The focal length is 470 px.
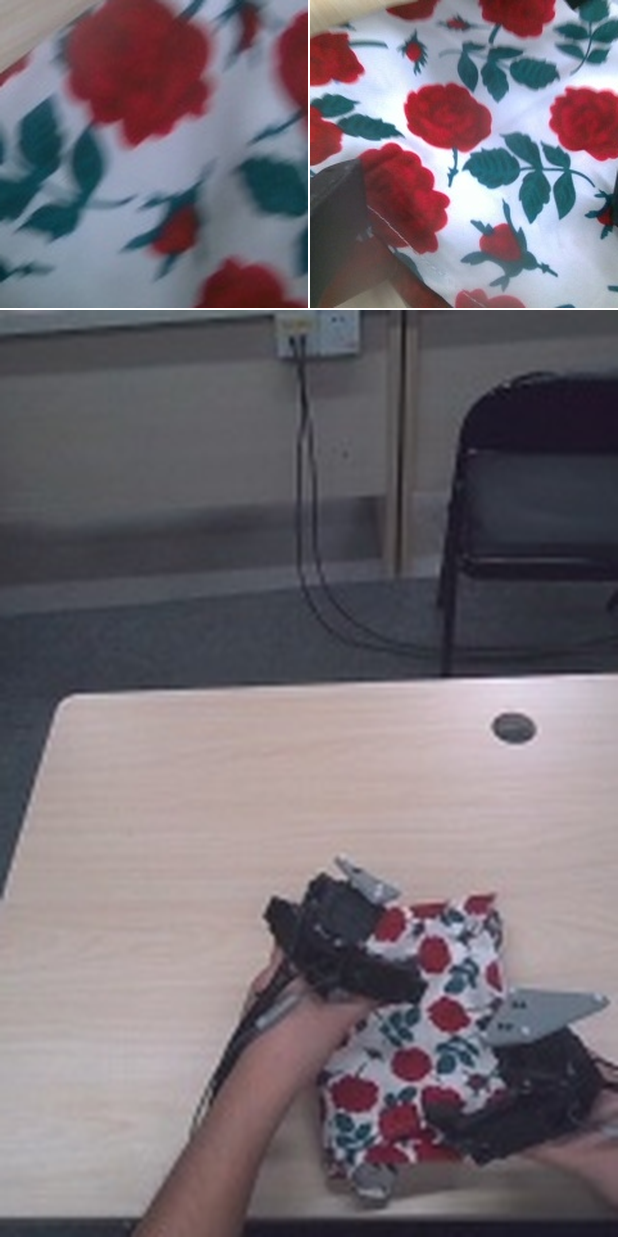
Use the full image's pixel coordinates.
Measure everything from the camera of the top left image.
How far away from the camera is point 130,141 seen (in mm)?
134

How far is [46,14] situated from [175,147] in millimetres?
61

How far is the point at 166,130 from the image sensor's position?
0.447ft

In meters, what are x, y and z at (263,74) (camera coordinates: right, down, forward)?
(0.030, -0.023, 0.142)

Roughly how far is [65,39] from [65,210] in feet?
0.167

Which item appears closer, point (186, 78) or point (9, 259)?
point (9, 259)

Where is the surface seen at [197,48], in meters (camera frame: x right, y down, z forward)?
(0.012, -0.031, 0.143)

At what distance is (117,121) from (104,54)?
0.021 meters

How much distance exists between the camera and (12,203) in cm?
11.4

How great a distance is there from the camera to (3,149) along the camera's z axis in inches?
4.61

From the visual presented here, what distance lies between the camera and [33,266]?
0.382ft

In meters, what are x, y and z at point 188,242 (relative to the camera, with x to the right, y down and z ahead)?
(0.008, 0.023, 0.128)

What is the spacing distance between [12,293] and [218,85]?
8.1 cm

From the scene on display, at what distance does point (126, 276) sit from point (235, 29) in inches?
3.13

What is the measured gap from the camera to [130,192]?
0.430 feet

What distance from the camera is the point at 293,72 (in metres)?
0.142

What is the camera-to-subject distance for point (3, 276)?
0.355ft

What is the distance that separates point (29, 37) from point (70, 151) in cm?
4.3

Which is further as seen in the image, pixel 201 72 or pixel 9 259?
pixel 201 72

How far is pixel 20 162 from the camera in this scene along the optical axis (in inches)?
4.62
